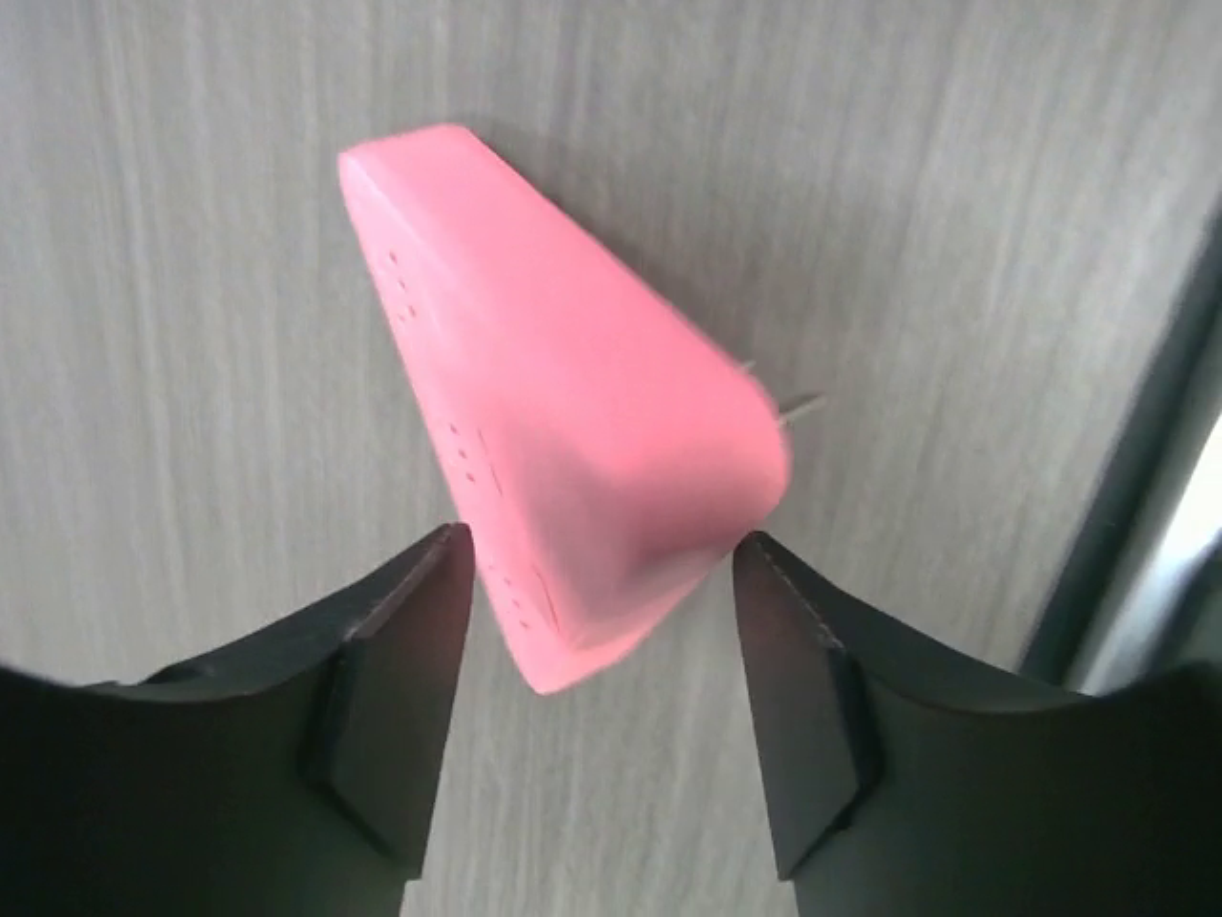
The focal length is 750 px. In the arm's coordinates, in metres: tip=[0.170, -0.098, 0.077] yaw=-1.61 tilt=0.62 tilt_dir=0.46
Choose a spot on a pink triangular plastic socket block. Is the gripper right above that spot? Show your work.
Pink triangular plastic socket block: pixel (556, 440)
Going straight down, the gripper lands at: (599, 547)
Gap right in the picture ≈ -0.006 m
Gap up in the picture ≈ 0.024 m
Picture right, in the arm's axes = (cos(yaw), sin(yaw)) = (cos(-1.61), sin(-1.61)) = (-0.039, -0.999)
Picture up, in the arm's axes = (-sin(yaw), cos(yaw)) = (0.999, -0.039)
Move = gap right · picture right + gap up · picture up = -0.006 · (-0.039, -0.999) + 0.024 · (0.999, -0.039) = (0.024, 0.005) m
New position = tip + move = (0.170, -0.098) + (0.024, 0.005) = (0.194, -0.093) m
Distance to move = √(0.024² + 0.005²) = 0.025 m
Lined up (within 0.02 m)? 0.025 ≥ 0.02, so no
